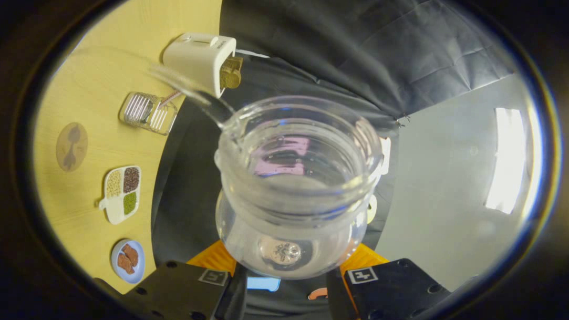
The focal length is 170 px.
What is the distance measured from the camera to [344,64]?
0.76m

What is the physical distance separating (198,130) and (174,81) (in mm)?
335

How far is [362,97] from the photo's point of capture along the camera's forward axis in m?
0.99

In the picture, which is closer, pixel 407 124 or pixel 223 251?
pixel 223 251

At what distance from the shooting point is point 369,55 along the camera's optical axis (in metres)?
0.65

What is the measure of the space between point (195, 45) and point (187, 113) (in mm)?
456

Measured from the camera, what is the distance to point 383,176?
103.6 cm

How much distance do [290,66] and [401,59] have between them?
0.62 m

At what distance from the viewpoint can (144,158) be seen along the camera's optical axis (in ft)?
1.23

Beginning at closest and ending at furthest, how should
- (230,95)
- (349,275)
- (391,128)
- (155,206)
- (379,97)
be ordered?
1. (349,275)
2. (155,206)
3. (230,95)
4. (379,97)
5. (391,128)

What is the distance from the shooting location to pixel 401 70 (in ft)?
2.19

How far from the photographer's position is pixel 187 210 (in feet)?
1.98

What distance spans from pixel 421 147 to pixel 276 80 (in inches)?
47.20

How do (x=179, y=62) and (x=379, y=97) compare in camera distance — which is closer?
(x=179, y=62)

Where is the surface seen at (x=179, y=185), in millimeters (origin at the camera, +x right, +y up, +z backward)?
(-433, -118, -610)

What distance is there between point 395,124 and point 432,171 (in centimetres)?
52.5

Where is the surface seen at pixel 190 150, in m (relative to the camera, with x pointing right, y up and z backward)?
(-0.392, 0.046, -0.649)

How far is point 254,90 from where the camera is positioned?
78.3cm

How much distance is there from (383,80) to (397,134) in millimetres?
581

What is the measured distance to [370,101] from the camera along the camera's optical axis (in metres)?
1.01

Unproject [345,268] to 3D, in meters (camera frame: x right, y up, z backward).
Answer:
(0.033, -0.069, -0.073)

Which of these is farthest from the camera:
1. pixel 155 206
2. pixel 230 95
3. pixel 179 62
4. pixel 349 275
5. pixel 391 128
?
pixel 391 128

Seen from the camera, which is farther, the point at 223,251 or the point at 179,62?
the point at 179,62
